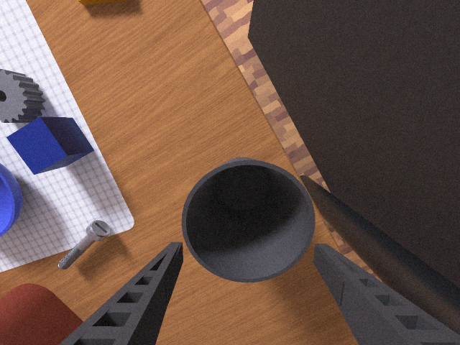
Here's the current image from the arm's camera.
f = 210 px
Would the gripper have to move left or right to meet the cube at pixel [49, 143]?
left
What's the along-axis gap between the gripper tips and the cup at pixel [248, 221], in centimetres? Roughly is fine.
approx. 10 cm
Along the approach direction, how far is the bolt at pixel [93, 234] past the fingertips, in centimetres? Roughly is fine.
approx. 11 cm
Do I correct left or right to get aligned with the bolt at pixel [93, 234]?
left
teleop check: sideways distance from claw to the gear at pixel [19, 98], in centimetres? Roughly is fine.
left: 20 cm
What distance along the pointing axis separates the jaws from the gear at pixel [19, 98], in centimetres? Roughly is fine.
approx. 11 cm
